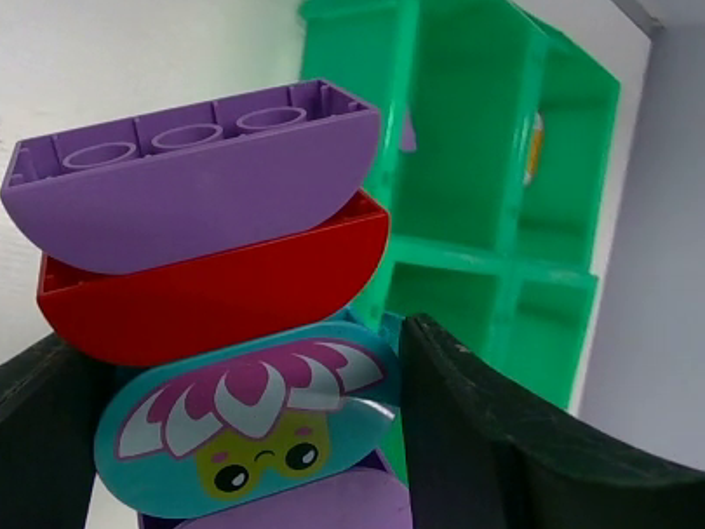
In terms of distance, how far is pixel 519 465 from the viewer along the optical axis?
0.075 m

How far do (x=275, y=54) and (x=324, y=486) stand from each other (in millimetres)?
269

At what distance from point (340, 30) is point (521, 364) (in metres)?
0.286

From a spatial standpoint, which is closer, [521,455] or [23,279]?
[521,455]

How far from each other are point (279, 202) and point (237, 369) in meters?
0.033

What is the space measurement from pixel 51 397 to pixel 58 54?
0.698 ft

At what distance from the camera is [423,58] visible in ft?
1.437

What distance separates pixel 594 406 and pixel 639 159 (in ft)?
0.874

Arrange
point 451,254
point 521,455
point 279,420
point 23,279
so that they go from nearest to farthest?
1. point 521,455
2. point 279,420
3. point 23,279
4. point 451,254

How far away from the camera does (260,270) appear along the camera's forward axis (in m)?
0.115

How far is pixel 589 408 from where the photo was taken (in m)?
0.758

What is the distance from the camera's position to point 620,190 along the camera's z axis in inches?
28.54

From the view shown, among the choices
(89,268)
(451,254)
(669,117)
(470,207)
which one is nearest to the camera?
(89,268)

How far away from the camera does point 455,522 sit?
0.099m

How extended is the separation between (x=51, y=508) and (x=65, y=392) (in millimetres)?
19

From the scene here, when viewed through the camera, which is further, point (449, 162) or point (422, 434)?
point (449, 162)

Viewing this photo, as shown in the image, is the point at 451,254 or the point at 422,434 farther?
the point at 451,254

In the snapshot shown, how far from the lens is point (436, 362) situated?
0.114 m

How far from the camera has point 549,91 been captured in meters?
0.513

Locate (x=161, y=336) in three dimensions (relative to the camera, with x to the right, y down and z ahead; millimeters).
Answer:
(-33, 13, 115)

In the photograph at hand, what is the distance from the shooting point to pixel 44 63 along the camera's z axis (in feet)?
0.879

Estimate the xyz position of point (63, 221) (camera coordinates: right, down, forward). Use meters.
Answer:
(-0.044, -0.007, 0.100)

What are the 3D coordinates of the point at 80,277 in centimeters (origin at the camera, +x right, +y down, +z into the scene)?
(-4.4, 0.2, 10.7)
